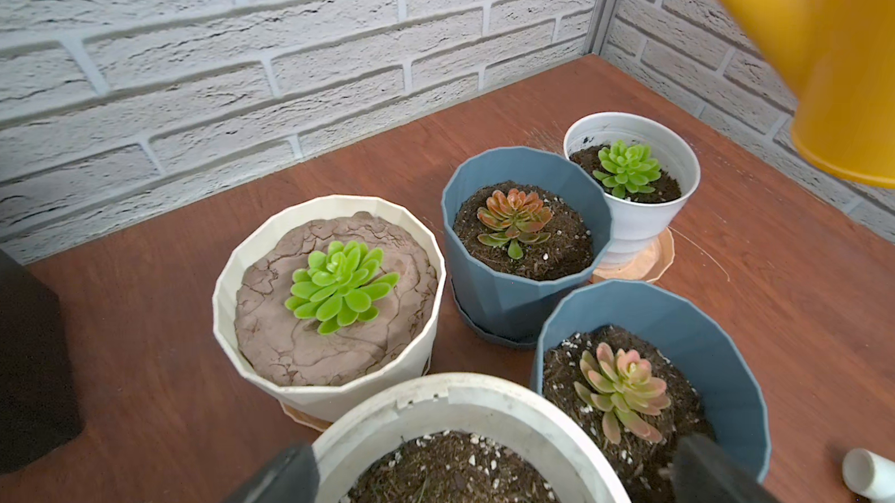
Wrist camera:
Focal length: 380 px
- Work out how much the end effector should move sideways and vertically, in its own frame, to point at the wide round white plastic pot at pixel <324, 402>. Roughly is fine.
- It's 100 millimetres left and 90 millimetres down.
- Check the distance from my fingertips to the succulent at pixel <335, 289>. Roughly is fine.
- approx 179 millimetres
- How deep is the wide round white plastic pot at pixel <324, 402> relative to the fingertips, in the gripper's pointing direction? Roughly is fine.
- 92 millimetres or so.
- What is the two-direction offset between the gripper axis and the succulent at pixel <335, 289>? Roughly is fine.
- Move the gripper 103 millimetres left and 49 millimetres down.
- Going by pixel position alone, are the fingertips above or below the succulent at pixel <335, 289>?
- In the frame, the fingertips are below the succulent at pixel <335, 289>.
